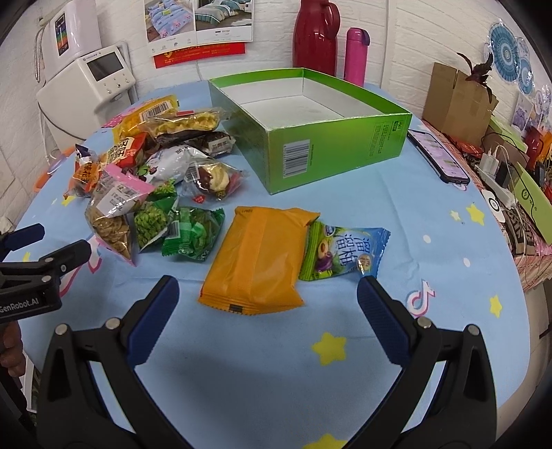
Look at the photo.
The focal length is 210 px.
How far off is the surface at <409, 105> from whoever took this picture? Use cm. Digits only. 59.3
Estimate the distance from the camera to the surface at <329, 275>. Use cm. Digits only. 14.3
The surface at <342, 130> from the surface at <355, 163>, distance? Use cm. Digits only. 5.8
Looking at this photo, is the surface at <342, 130> farther from the camera than the surface at <278, 92>? No
What's the distance from my viewpoint to the surface at <355, 163>? Use cm. Digits only. 22.5
Checking: how far is the surface at <406, 149> from my camera right now? Use cm. Digits only. 27.0
Would the surface at <89, 252> be more than 22 cm from the camera in this shot? No
